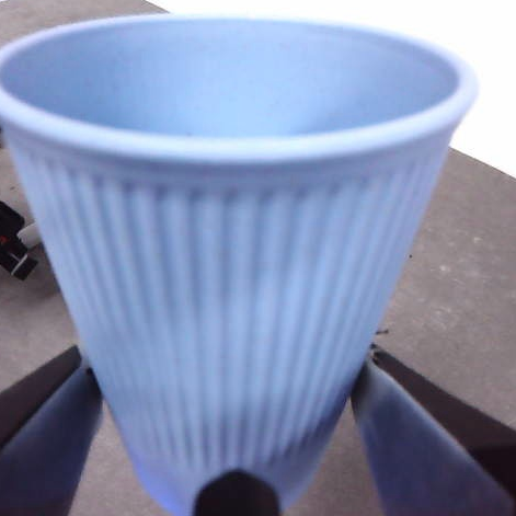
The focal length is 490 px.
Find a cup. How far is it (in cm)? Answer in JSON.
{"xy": [231, 254], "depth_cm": 6.2}
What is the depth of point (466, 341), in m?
0.495
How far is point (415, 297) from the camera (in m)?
0.526
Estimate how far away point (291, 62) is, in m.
0.109
